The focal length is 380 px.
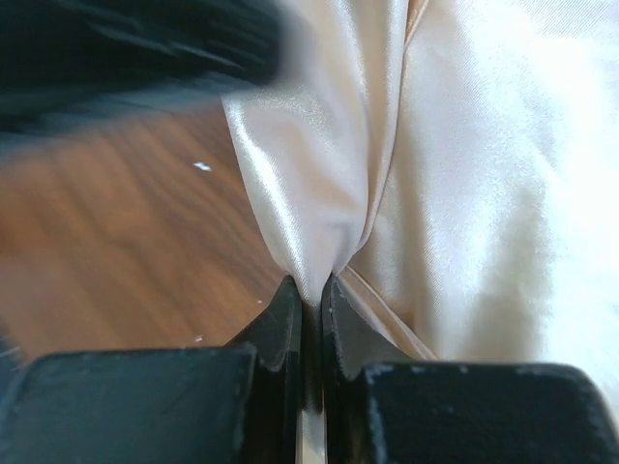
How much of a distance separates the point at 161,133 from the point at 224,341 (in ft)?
0.345

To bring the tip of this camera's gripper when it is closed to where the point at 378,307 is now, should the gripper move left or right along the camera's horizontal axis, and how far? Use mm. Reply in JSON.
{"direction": "right", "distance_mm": 25}

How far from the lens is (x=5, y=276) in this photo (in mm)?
266

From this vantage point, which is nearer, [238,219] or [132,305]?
[238,219]

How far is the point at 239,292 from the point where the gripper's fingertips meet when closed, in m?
0.046

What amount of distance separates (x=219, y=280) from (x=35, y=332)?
177 mm

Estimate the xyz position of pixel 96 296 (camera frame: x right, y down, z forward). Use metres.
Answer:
(-0.132, 0.035, 0.225)

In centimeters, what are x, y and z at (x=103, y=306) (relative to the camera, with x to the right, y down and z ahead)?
(-12.7, 4.1, 22.4)

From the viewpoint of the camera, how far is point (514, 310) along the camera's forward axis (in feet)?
0.419

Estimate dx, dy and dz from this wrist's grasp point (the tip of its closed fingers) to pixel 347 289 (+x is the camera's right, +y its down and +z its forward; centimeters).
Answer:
(1.3, 0.1, -0.8)

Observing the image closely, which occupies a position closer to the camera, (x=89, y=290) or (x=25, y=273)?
(x=89, y=290)

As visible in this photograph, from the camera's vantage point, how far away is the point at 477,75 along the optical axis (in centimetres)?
11.9

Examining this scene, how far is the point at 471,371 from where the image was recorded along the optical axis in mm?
33

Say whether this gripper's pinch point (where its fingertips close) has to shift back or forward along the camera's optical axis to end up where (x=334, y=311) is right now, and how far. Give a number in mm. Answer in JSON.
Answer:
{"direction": "back", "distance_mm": 46}

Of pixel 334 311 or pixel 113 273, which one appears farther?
pixel 113 273

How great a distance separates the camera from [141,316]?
0.693 feet

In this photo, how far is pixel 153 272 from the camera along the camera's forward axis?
20.0cm

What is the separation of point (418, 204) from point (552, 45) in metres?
0.060

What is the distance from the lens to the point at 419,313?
0.141 meters

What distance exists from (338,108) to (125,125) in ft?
0.388

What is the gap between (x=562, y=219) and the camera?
4.61 inches

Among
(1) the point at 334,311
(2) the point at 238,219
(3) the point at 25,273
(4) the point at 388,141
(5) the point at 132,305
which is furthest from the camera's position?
(3) the point at 25,273

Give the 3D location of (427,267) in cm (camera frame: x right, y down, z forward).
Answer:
(4.0, 1.0, 13.6)

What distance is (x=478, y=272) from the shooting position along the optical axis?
13.0 centimetres

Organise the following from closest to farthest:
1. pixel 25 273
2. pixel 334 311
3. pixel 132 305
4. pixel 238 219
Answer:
pixel 334 311
pixel 238 219
pixel 132 305
pixel 25 273

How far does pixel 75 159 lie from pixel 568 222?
0.235m
